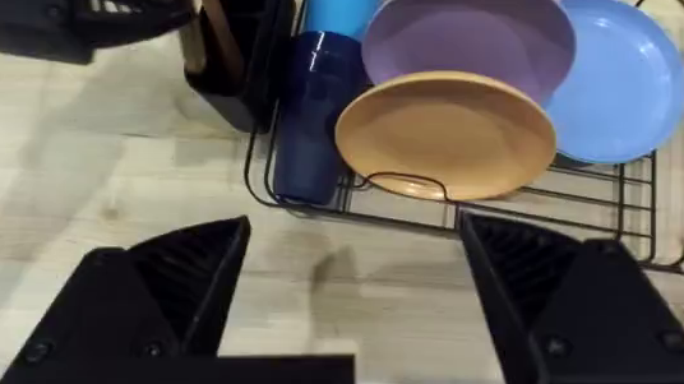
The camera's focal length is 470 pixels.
Tell me how far into the scene the blue plate at (631,74) sits, measured from the camera.
46.9cm

How far does the purple plate at (470,29) lie from the point of view of this shot?
39.1cm

What's the distance to the blue cup at (315,100) from the camera position?
39.7cm

Looking at this photo, what's the depth of the tall black cup at (246,36)?
40.5cm

Which object lies further away from the lens, the surface at (639,231) or the tan plate at (452,132)?
the surface at (639,231)

Find the real distance, not the image one, between the blue plate at (631,74) and the tan plate at (452,132).
22.9cm

Please verify whether the lens is less than 32cm from the surface at (437,327).
no

what depth is the surface at (82,42) at
21.6cm

